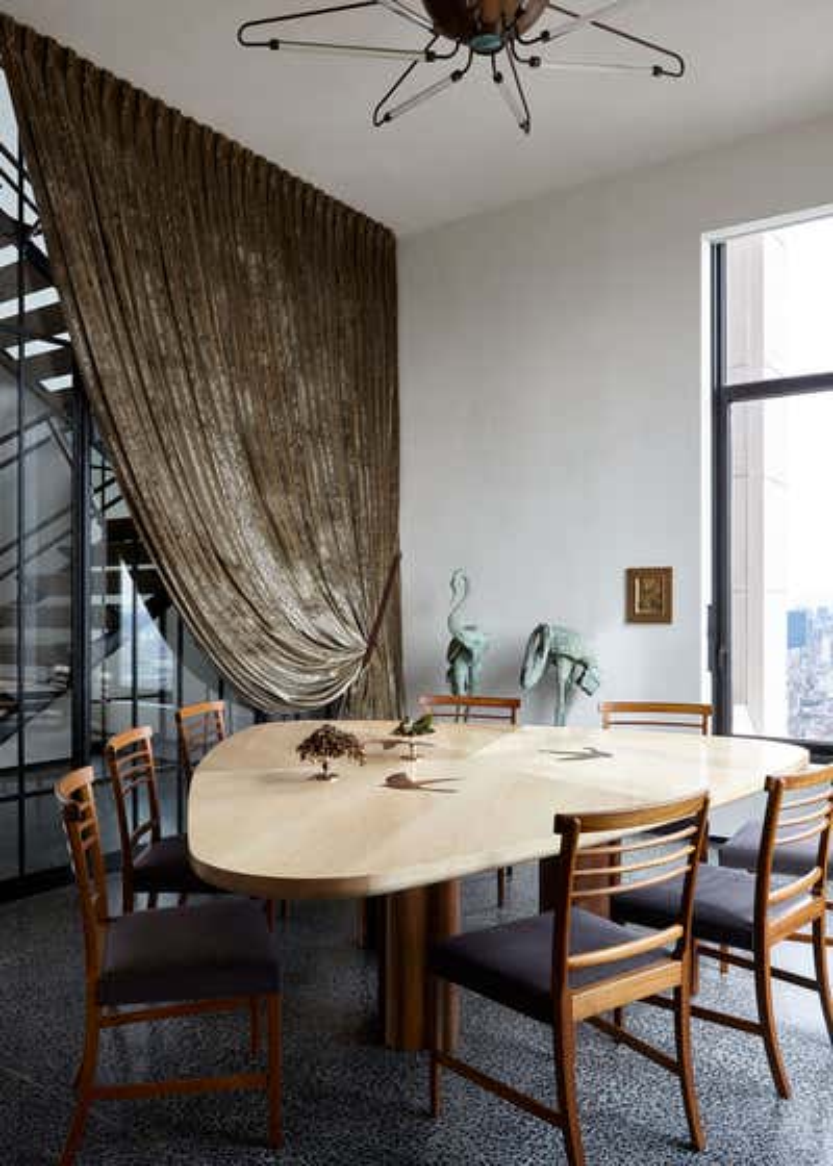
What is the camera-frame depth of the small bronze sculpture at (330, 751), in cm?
268.0
